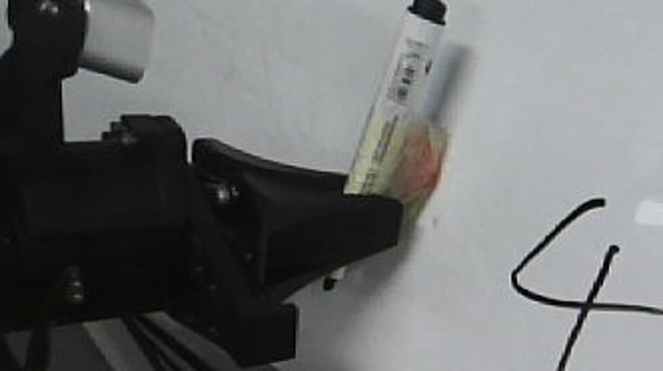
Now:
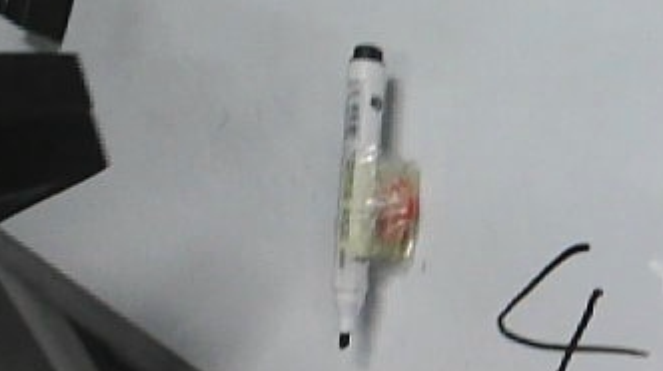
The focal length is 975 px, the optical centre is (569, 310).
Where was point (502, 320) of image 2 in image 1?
[516, 275]
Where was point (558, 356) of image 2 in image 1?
[573, 313]
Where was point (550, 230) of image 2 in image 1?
[565, 183]
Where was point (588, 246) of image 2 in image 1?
[603, 201]
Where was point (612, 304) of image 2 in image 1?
[628, 260]
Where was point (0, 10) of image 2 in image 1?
out of view
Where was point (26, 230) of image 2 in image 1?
hidden
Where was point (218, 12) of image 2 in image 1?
out of view
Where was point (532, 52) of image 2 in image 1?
out of view
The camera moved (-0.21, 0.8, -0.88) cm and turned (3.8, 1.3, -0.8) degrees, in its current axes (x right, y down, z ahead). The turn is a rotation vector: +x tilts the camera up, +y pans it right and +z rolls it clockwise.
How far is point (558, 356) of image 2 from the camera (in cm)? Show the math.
In image 1: (573, 313)
Lens distortion: small
Without the rotation = (573, 313) rotated by (-3.8, -1.3, 0.8) degrees = (550, 378)
Parallax in y = 378 - 356 = 22 px
Pixels from centre = 378 - 310 = 68 px
Depth = (focal length × move down - pixels from centre × move ahead) / parallax = (975 × 0.8 - 68 × (-0.88)) / 22 = (780 - (-59.84)) / 22 = 839.84 / 22 = 38.2 cm
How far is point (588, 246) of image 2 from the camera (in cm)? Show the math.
In image 1: (603, 201)
Lens distortion: small
Without the rotation = (603, 201) rotated by (-3.8, -1.3, 0.8) degrees = (582, 266)
Parallax in y = 266 - 246 = 20 px
Pixels from centre = 266 - 310 = -44 px
Depth = (focal length × move down - pixels from centre × move ahead) / parallax = (975 × 0.8 - (-44) × (-0.88)) / 20 = (780 - 38.72) / 20 = 741.28 / 20 = 37.1 cm
